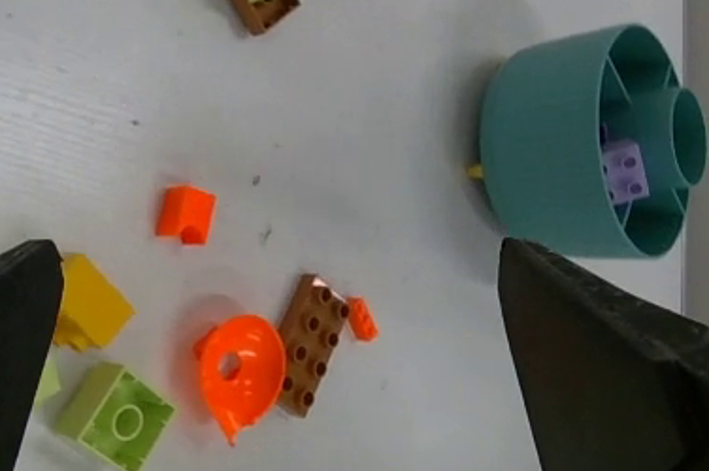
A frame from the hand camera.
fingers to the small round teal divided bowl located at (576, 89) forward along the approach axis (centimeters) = 22.3
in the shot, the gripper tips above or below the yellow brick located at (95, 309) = above
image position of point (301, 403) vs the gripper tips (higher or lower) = lower
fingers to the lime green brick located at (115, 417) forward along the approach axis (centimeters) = 2.2
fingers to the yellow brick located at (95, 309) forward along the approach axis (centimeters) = 4.7
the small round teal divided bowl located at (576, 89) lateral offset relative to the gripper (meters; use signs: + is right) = 0.164
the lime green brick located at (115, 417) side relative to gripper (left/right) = left
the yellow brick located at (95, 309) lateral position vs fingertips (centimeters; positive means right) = -6.8
